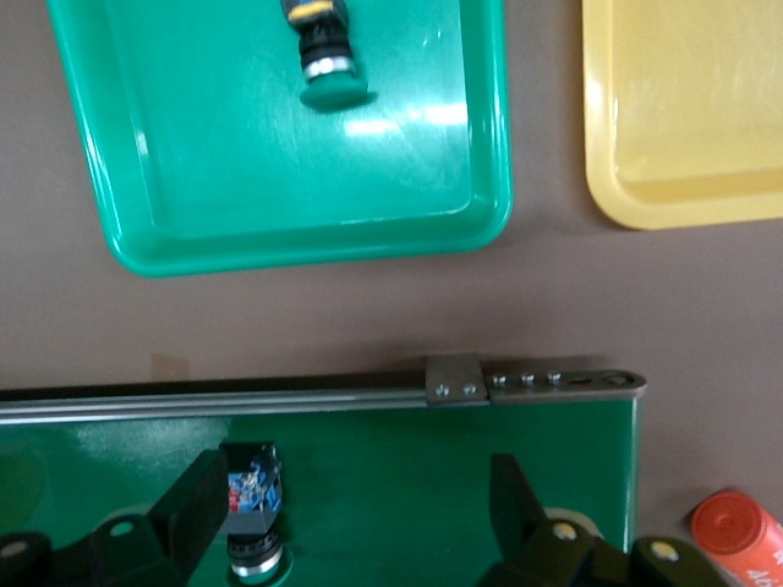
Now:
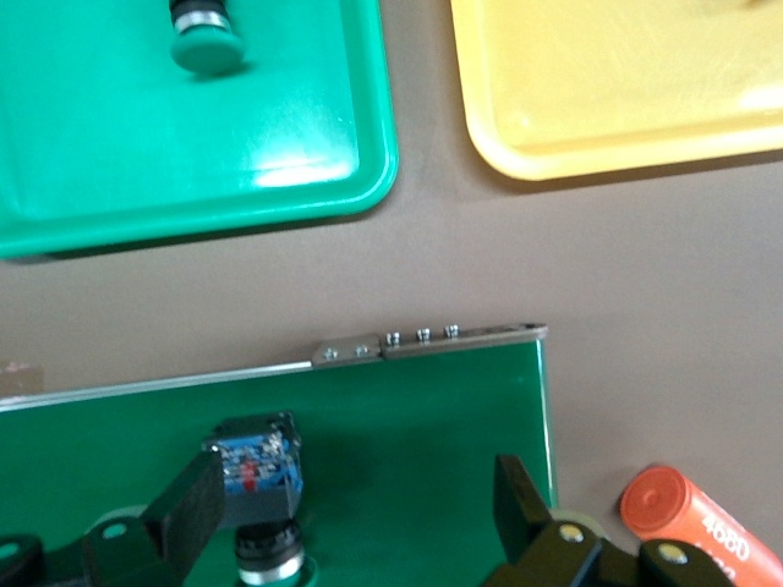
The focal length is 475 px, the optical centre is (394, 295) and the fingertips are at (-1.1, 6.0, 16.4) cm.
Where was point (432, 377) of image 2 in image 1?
[533, 422]
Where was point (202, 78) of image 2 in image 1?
[326, 109]
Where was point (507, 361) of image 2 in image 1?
[603, 415]
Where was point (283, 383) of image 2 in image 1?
[401, 415]
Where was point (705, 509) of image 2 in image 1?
[779, 542]
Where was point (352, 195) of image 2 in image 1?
[467, 235]
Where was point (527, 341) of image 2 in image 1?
[625, 399]
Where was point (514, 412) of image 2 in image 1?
[604, 459]
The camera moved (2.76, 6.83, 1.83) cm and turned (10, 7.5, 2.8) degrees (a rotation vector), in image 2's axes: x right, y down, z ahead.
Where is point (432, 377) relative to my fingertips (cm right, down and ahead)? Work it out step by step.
In image 1: (533, 422)
Lens distortion: small
With the camera's turn undone = (533, 422) rotated by (-10, -7.5, -2.8) degrees = (482, 505)
Disparity in y = 505 - 377 = 128 px
Pixels from centre = 505 - 295 = 210 px
Depth = (focal length × move down - pixels from centre × move ahead) / disparity = (475 × 6.83 - 210 × 1.83) / 128 = (3244.25 - 384.3) / 128 = 2859.95 / 128 = 22.3 cm
Right of the camera = (x - centre x) × depth / focal length = (432 - 394) × 22.3 / 475 = 1.8 cm
Down from the camera = (y - centre y) × depth / focal length = (377 - 295) × 22.3 / 475 = 3.8 cm
From the fingertips = (right, down, depth) - fingertips = (1.8, 3.8, 22.3) - (-1.1, 6.0, 16.4) = (2.9, -2.2, 5.9) cm
Would the fingertips close on that exact spot? no
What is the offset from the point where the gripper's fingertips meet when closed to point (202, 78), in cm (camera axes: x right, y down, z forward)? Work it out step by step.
In image 1: (326, 109)
Lens distortion: small
With the camera's turn undone = (326, 109) rotated by (-10, -7.5, -2.8) degrees = (259, 201)
Disparity in y = 201 - 78 = 123 px
Pixels from centre = 201 - 295 = -94 px
Depth = (focal length × move down - pixels from centre × move ahead) / disparity = (475 × 6.83 - (-94) × 1.83) / 123 = (3244.25 - (-172.02)) / 123 = 3416.27 / 123 = 27.8 cm
Right of the camera ≈ -11.3 cm
Down from the camera ≈ -12.8 cm
From the fingertips = (right, down, depth) - fingertips = (-11.3, -12.8, 27.8) - (-1.1, 6.0, 16.4) = (-10.2, -18.8, 11.4) cm
Would the fingertips close on that exact spot? no
